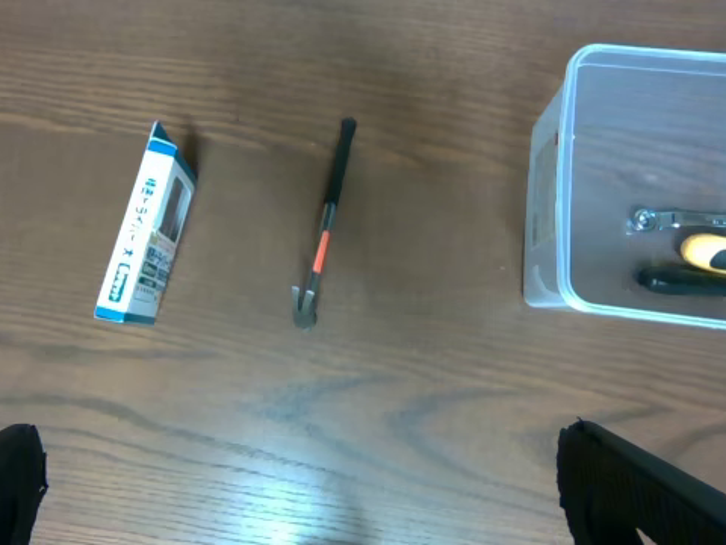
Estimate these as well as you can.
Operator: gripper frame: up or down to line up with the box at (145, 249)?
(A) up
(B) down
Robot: B
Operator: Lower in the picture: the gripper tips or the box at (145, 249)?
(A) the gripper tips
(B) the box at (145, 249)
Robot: A
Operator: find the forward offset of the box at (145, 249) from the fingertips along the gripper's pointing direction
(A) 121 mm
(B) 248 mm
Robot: B
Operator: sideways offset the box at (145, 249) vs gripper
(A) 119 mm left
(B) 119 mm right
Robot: A
